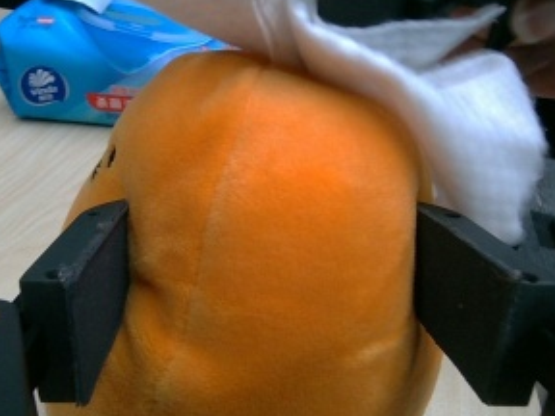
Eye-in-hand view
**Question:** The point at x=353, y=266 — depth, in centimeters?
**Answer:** 7.7

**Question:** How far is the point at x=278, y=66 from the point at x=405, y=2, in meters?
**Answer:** 0.030

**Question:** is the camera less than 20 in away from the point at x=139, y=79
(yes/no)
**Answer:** Yes

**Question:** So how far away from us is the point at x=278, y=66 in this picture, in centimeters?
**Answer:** 10.0

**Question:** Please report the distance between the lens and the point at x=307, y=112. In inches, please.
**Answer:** 3.8

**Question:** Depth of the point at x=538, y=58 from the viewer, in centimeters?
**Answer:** 18.0

